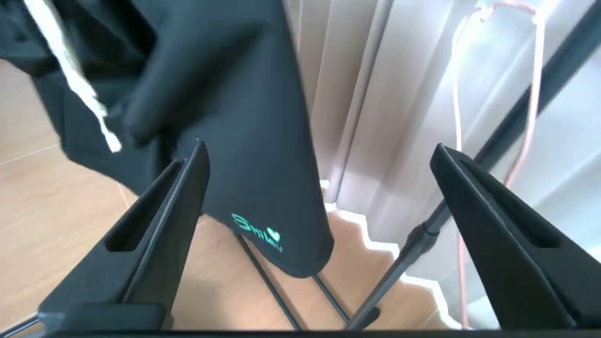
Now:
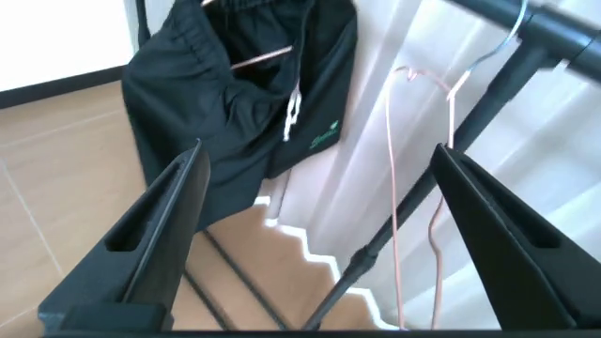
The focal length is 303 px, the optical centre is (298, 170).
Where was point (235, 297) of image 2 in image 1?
[292, 278]
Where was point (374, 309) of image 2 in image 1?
[441, 303]
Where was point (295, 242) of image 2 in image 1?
[354, 229]
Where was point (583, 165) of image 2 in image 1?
out of view
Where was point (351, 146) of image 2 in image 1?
[415, 123]
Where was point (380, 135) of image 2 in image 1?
[449, 108]
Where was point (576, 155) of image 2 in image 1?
out of view
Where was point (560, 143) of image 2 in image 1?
out of view
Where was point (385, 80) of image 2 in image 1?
[455, 42]
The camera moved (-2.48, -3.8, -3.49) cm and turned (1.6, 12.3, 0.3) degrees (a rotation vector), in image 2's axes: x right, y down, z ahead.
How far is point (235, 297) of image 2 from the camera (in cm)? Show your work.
In image 1: (292, 278)
Lens distortion: small
Without the rotation = (292, 278) rotated by (-1.6, -12.3, -0.3) degrees = (226, 291)
Parallax in x = 226 - 235 = -9 px, too small to triangulate
Estimated depth ~ 121.3 cm
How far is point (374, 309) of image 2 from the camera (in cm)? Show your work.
In image 1: (441, 303)
Lens distortion: small
Without the rotation = (441, 303) rotated by (-1.6, -12.3, -0.3) degrees = (370, 303)
Parallax in y = 303 - 309 = -6 px, too small to triangulate
Estimated depth ~ 129.3 cm
